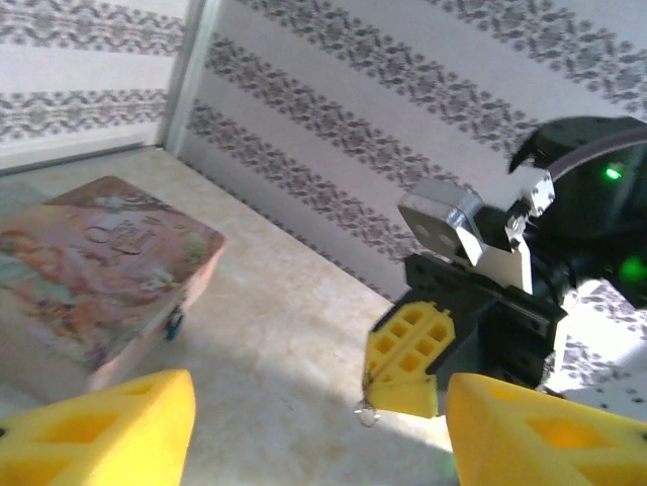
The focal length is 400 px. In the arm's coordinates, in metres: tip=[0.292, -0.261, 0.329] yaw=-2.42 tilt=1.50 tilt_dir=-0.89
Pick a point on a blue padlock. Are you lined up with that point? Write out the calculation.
Blue padlock: pixel (174, 322)
Spot straight below the gripper: below the picture
Error right in the picture ≈ -0.051 m
Error up in the picture ≈ 0.266 m
Picture right, in the arm's axes = (cos(yaw), sin(yaw)) = (cos(-2.42), sin(-2.42)) = (-0.751, -0.661)
Picture up, in the arm's axes = (-sin(yaw), cos(yaw)) = (0.661, -0.751)
Move = error right × picture right + error up × picture up = -0.051 × (-0.751, -0.661) + 0.266 × (0.661, -0.751) = (0.214, -0.166) m
Target = tip + move = (0.292, -0.261) + (0.214, -0.166) = (0.506, -0.427) m
Length of the move = √(0.214² + (-0.166)²) = 0.271 m
Lined up (within 0.02 m)? 0.271 ≥ 0.02, so no
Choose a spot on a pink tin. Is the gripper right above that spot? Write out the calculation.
Pink tin: pixel (92, 274)
Spot straight below the gripper: below the picture
Error right in the picture ≈ -0.137 m
Error up in the picture ≈ 0.248 m
Picture right, in the arm's axes = (cos(yaw), sin(yaw)) = (cos(-2.42), sin(-2.42)) = (-0.751, -0.661)
Picture up, in the arm's axes = (-sin(yaw), cos(yaw)) = (0.661, -0.751)
Move = error right × picture right + error up × picture up = -0.137 × (-0.751, -0.661) + 0.248 × (0.661, -0.751) = (0.267, -0.096) m
Target = tip + move = (0.292, -0.261) + (0.267, -0.096) = (0.559, -0.357) m
Length of the move = √(0.267² + (-0.096)²) = 0.284 m
Lined up (within 0.02 m)? 0.284 ≥ 0.02, so no
